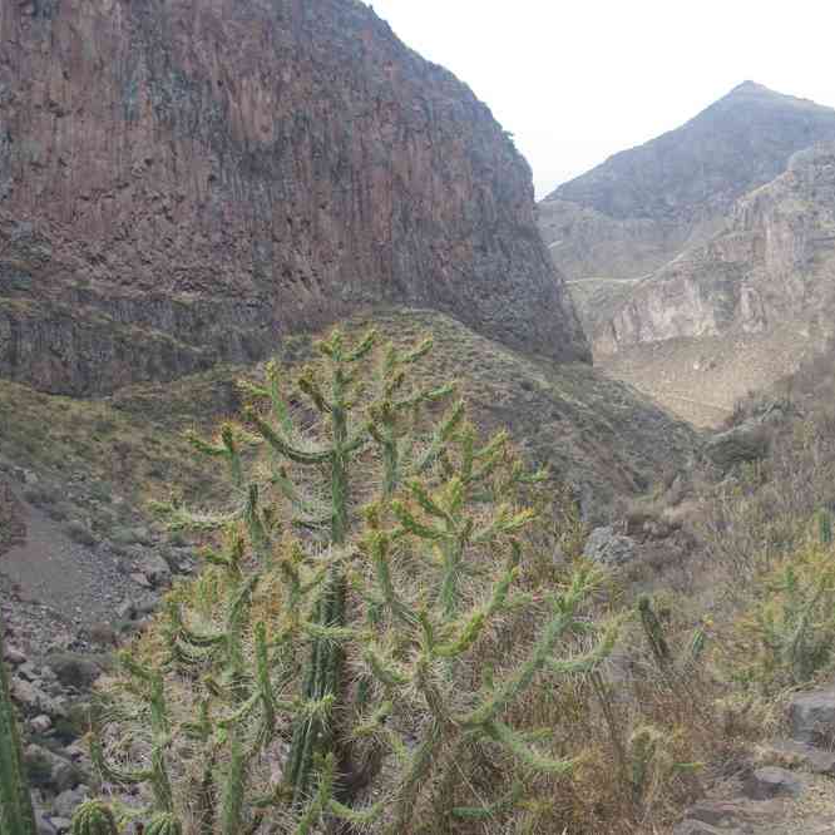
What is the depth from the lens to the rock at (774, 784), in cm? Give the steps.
Opposite edges: (742, 786), (799, 781)
True span across the view: about 24.3 cm
Span in the image = sqrt((799 - 742)^2 + (786 - 781)^2) = 57 px
Focal length: about 1250 px
Distance from the camera = focal length * true span / span in the image = 1250 * 24.3 / 57 = 532.9 cm
